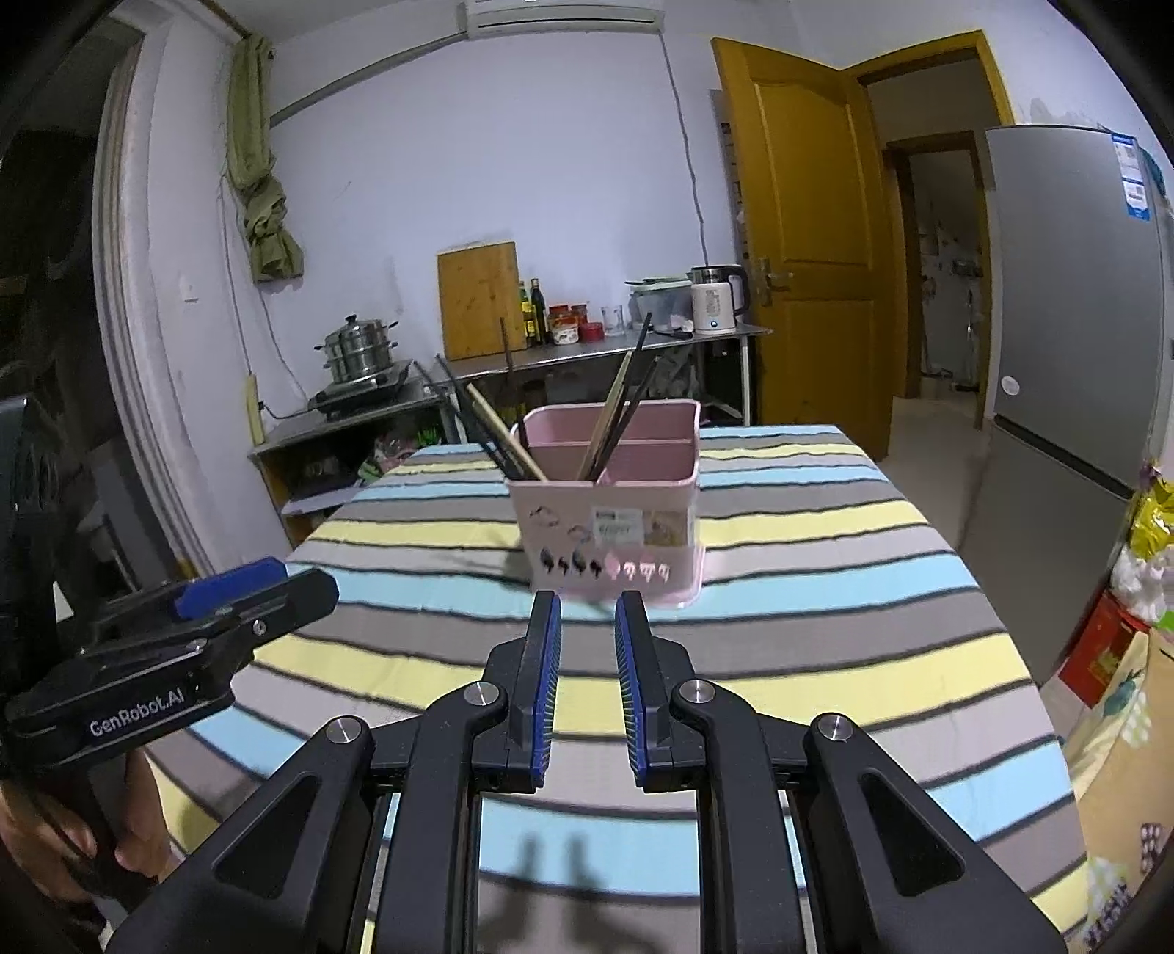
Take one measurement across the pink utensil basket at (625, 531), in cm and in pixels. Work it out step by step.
Actual size: about 13.8 cm
Edge pixels: (514, 507), (695, 502)
Size in the image = sqrt((695 - 514)^2 + (507 - 502)^2) = 181 px
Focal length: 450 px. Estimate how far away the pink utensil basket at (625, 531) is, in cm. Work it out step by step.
Depth = focal length * actual size / size in the image = 450 * 13.8 / 181 = 34.3 cm
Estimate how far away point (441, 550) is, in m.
0.465
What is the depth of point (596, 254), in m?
1.633
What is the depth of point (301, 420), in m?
1.395
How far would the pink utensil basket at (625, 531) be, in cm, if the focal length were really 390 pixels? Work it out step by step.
Depth = focal length * actual size / size in the image = 390 * 13.8 / 181 = 29.7 cm
